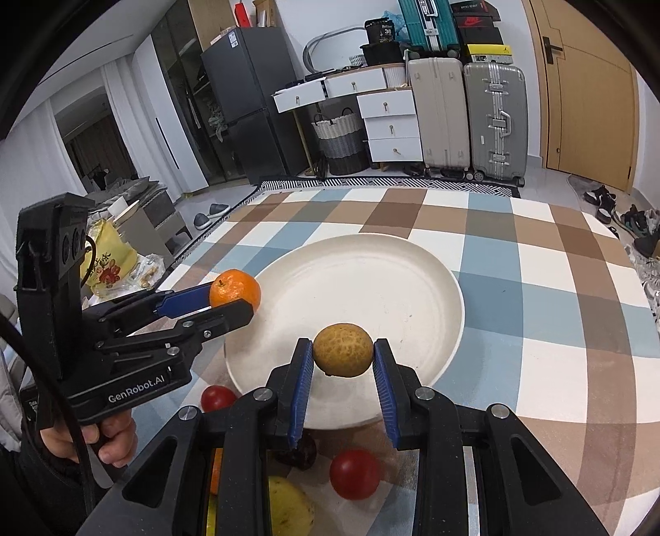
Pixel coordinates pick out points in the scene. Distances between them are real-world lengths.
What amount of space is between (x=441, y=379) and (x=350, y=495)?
11.5cm

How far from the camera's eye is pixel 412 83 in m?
1.185

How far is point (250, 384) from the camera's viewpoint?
7.54 inches

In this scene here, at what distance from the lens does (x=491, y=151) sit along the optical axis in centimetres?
127.2

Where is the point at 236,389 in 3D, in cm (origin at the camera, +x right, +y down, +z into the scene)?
(-10.3, 10.2, 21.7)

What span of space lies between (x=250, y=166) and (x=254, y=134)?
0.393m

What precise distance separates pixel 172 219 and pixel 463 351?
2.152 m

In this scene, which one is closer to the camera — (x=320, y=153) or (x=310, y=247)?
(x=310, y=247)

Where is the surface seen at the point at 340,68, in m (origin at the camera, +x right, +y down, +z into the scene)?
(-0.014, -1.736, 1.475)

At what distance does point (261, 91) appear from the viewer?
156.2 cm

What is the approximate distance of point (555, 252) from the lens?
23.7 centimetres

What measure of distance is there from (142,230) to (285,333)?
1.446 meters

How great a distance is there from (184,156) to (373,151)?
8.693ft

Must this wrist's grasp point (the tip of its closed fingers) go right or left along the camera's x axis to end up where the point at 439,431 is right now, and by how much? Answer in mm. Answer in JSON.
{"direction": "right", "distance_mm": 26}

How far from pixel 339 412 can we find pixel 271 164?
238.4 cm

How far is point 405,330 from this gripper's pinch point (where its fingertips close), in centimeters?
10.8

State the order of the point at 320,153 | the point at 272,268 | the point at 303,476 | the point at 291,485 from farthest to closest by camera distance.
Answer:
the point at 320,153 → the point at 272,268 → the point at 303,476 → the point at 291,485

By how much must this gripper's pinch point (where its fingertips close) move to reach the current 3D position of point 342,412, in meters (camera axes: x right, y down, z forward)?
(-0.001, 0.060, 0.047)

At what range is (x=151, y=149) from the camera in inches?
98.18

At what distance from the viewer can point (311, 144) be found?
6.612ft

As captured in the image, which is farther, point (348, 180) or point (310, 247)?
point (348, 180)

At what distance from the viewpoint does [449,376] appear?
18.3 cm

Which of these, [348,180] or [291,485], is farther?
[348,180]

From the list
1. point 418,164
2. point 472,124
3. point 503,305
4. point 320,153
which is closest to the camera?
point 503,305

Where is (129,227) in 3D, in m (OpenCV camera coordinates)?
(-1.191, -0.322, 1.015)

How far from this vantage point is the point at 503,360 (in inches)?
6.98

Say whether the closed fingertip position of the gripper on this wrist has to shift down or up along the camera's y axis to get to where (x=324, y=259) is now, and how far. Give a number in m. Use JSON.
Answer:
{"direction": "up", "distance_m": 0.068}
